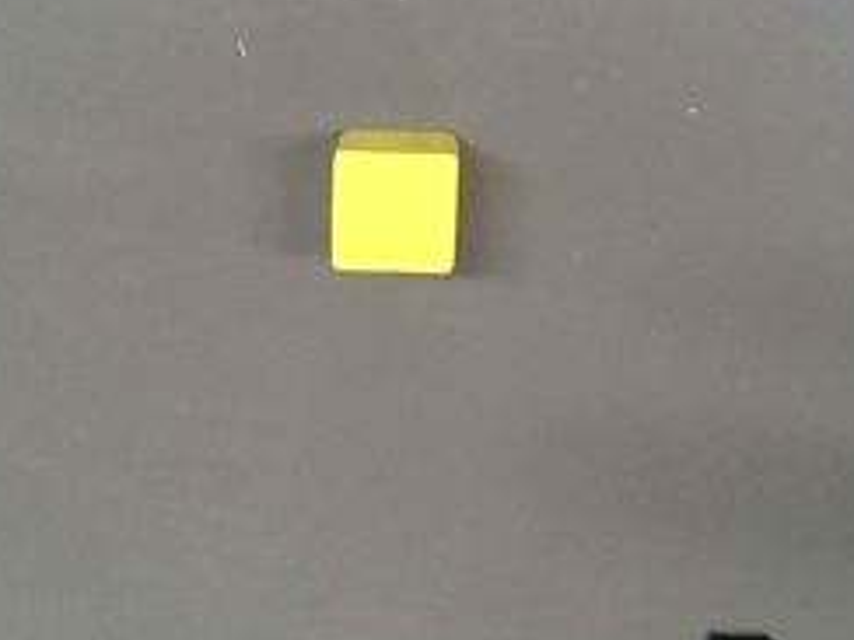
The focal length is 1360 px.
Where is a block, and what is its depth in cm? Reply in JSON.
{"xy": [393, 183], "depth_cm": 54.0}
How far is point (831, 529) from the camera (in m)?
0.613
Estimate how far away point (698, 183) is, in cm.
58.4
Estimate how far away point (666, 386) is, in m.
0.604
